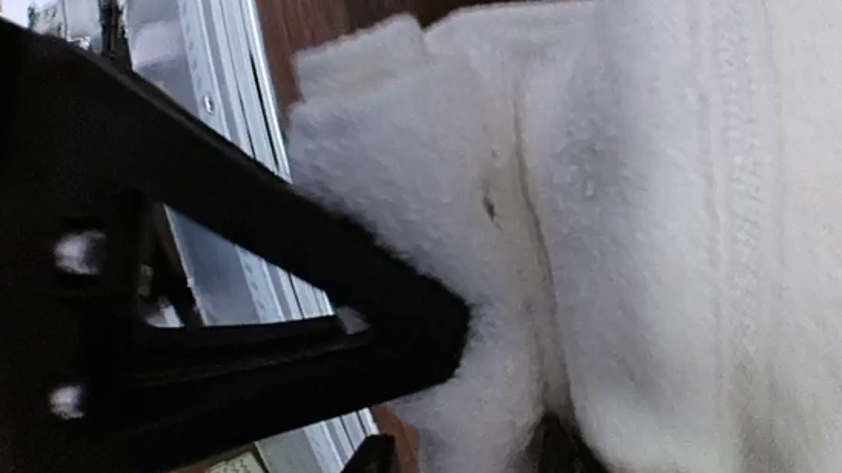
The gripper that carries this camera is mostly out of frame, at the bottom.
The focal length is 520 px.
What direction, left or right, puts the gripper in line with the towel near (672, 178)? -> right
